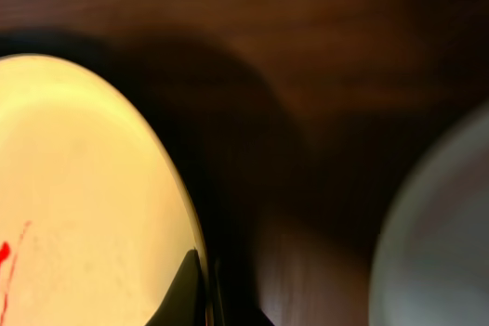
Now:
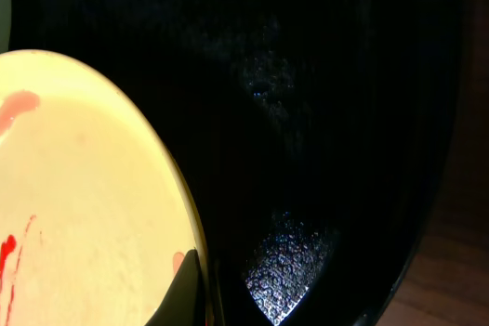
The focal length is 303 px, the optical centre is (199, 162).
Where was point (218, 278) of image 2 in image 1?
on the gripper
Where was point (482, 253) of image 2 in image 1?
out of view
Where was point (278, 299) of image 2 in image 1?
out of view
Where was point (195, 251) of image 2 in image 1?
on the gripper
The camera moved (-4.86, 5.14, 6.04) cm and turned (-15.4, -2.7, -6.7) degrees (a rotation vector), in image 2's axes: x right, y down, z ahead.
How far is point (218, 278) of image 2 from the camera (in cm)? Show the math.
Match in image 1: it moves with the camera, so can't triangulate
Depth by eye ~ 7.2 cm
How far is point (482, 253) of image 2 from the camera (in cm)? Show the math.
Match in image 1: out of view, so can't triangulate
Depth by eye ~ 9.7 cm
